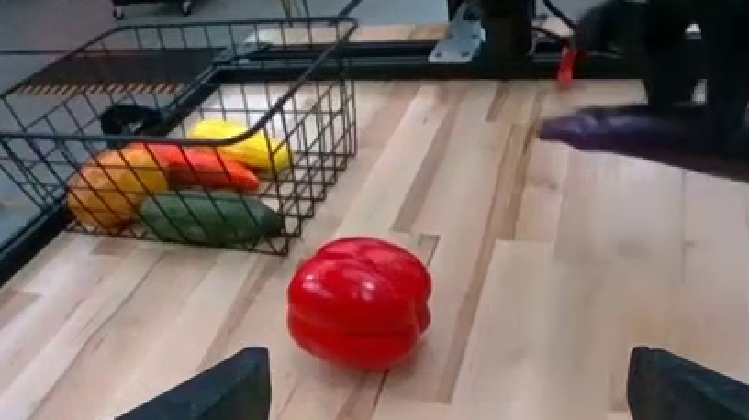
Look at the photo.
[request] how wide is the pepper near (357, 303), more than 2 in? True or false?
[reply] True
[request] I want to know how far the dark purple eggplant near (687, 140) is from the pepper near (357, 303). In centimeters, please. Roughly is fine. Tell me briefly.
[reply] Between the dark purple eggplant near (687, 140) and the pepper near (357, 303), the distance is 21 cm.
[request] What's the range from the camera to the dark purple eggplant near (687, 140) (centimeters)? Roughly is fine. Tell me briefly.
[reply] The camera sees the dark purple eggplant near (687, 140) at a depth of 34 cm.
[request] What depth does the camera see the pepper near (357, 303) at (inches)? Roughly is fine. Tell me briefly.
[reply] The pepper near (357, 303) has a depth from the camera of 13 in.
